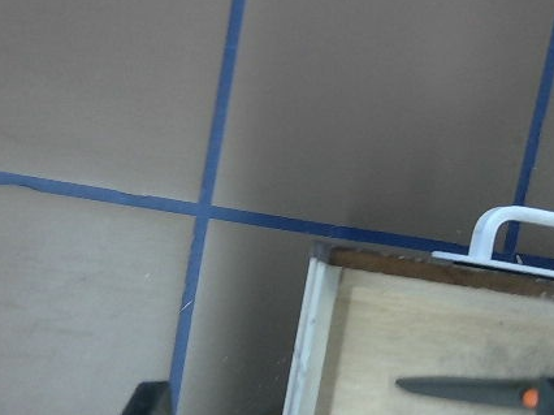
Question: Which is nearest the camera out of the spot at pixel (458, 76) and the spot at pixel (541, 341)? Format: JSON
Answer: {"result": "spot at pixel (541, 341)"}

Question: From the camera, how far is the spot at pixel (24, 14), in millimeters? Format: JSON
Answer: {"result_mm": 449}

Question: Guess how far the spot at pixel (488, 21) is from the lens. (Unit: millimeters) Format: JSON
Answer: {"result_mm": 458}

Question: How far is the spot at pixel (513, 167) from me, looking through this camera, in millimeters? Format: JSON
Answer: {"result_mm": 466}

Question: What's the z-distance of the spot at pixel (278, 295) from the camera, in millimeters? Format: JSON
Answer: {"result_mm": 466}

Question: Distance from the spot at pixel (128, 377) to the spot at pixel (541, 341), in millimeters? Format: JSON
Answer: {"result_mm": 300}

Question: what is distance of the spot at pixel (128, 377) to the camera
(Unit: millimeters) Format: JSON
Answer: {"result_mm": 467}

